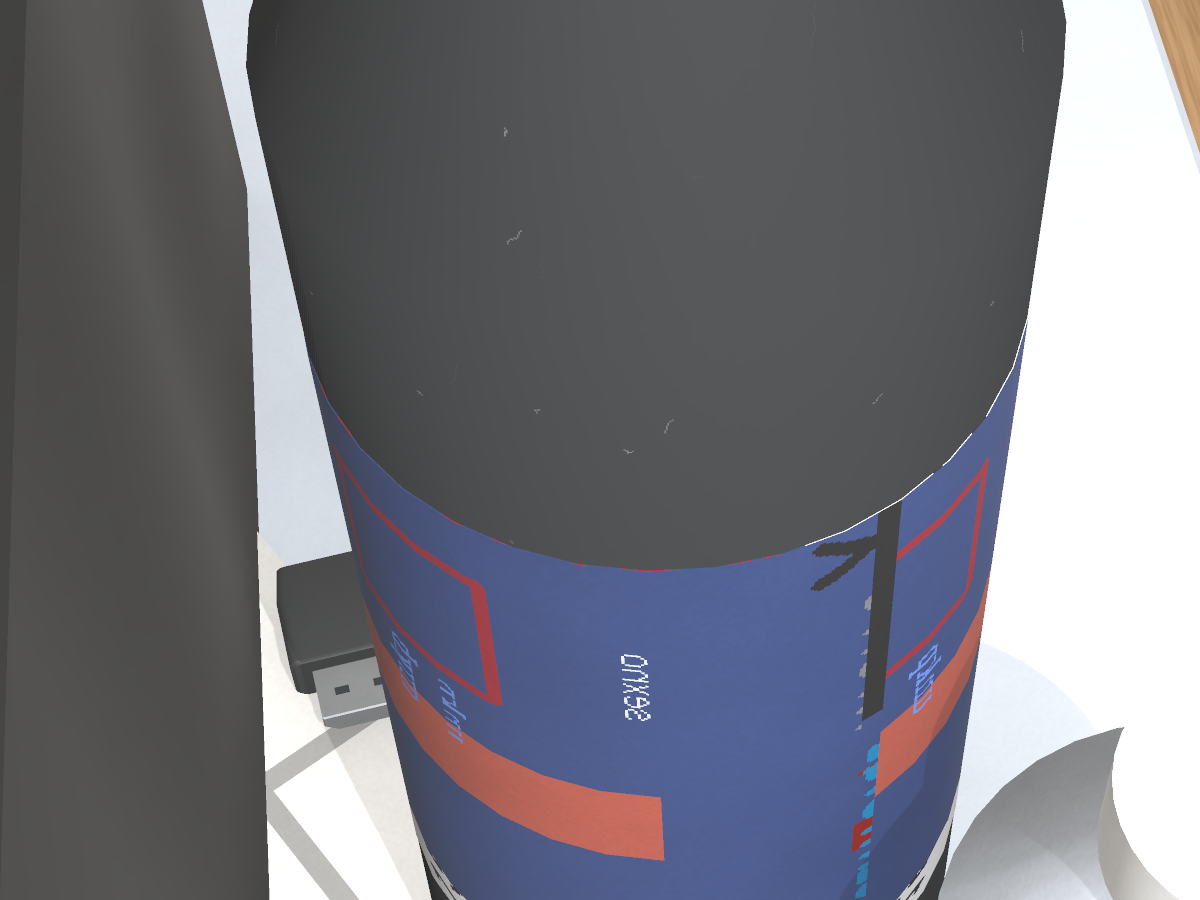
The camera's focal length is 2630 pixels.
> Please report the distance between the lens and the plug at (x=330, y=639).
A: 83.9cm
B: 41.3cm
B
> what is distance of the point at (x=410, y=866) to the camera
A: 82.0cm
B: 167.5cm
C: 19.6cm
D: 40.1cm
D
> What is the depth value of the point at (x=724, y=81)?
A: 48.2cm
B: 31.9cm
C: 21.1cm
C
> From the camera's point of view, which is nearer: the point at (x=253, y=211) or the point at (x=202, y=220)?
A: the point at (x=202, y=220)
B: the point at (x=253, y=211)
A
> Work out how far the point at (x=25, y=110) is from the camera's viewpoint.
A: 13.2cm
B: 26.8cm
C: 54.2cm
D: 110.0cm
B
> what is distance of the point at (x=495, y=306) to the camera
A: 33.1cm
B: 22.4cm
B
